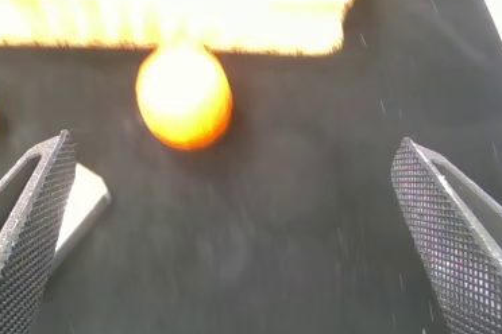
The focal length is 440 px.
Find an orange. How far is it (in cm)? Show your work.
Position in the image: (181, 85)
Edge pixels: (170, 45), (198, 147)
Size in the image = sqrt((198 - 170)**2 + (147 - 45)**2) = 106 px
Real size ~ 8.0 cm
Depth = focal length * real size / size in the image = 440 * 8.0 / 106 = 33.2 cm
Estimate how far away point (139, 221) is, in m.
0.34
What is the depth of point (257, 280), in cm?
31.1
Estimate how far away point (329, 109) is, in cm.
37.6
